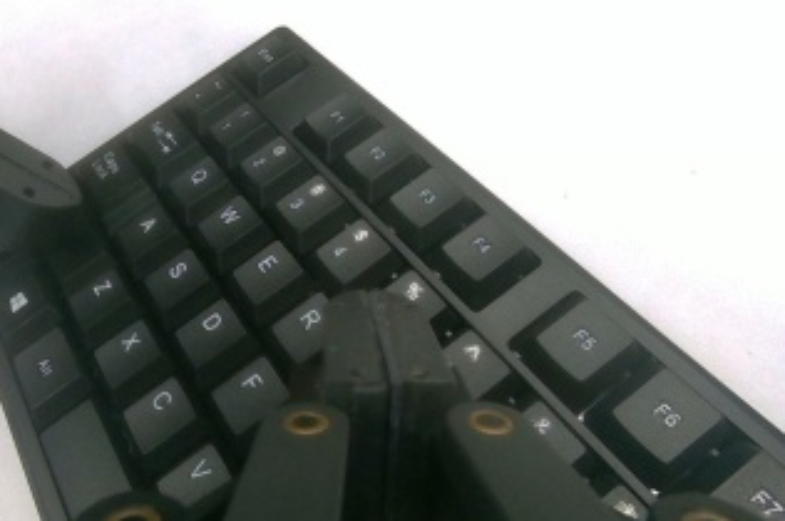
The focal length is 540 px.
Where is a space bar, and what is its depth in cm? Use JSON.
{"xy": [85, 462], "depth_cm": 11.9}
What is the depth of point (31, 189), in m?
0.141
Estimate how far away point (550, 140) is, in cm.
15.8
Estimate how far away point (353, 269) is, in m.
0.124
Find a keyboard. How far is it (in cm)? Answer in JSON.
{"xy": [274, 199], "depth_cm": 14.1}
